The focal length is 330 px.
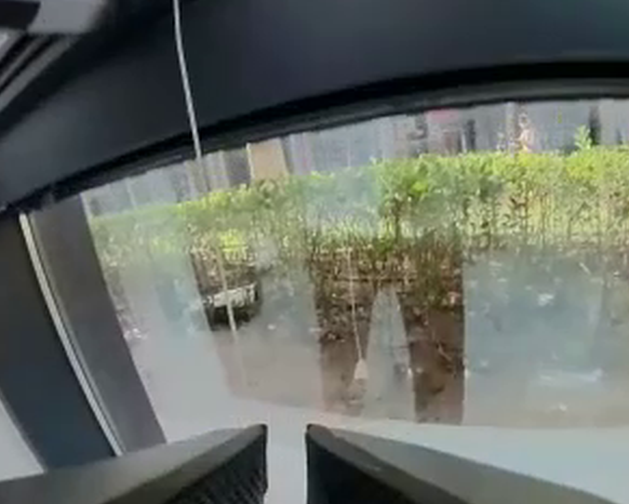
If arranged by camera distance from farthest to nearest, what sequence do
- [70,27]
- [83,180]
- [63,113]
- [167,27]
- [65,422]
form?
[65,422] > [83,180] > [63,113] > [167,27] > [70,27]

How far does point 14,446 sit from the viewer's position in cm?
33.0

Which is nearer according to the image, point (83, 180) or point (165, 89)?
point (165, 89)

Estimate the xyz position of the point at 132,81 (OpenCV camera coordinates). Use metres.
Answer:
(-0.101, -0.099, 0.158)

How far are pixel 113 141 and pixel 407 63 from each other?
172 mm

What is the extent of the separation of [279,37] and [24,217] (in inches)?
18.08

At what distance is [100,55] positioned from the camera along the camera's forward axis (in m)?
0.156

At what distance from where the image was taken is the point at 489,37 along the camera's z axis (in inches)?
4.23

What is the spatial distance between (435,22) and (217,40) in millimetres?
97

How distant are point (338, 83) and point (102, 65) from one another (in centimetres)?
14.5

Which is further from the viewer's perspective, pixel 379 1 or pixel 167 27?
pixel 167 27

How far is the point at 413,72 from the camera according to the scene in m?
0.122

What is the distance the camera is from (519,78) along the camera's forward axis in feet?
0.417

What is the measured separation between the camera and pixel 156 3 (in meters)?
0.132

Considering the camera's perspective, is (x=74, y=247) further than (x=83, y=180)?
Yes

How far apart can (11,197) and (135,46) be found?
22.2cm

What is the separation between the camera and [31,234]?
37.2cm

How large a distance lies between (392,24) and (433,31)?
0.016m

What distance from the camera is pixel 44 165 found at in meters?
0.208

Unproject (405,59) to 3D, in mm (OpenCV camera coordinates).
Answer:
(37, -77, 120)

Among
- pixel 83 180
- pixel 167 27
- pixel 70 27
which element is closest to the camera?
pixel 70 27

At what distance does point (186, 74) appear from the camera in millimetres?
148

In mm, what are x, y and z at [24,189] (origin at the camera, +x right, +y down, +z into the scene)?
(-258, -60, 228)
